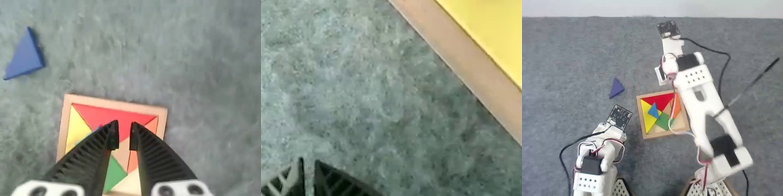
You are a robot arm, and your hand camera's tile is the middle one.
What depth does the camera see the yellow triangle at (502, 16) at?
0.154 meters
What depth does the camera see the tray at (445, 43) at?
0.157 meters
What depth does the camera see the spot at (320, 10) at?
0.171 meters
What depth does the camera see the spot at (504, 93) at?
0.151 meters
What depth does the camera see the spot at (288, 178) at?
0.116 meters
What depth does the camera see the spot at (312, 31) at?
0.169 meters
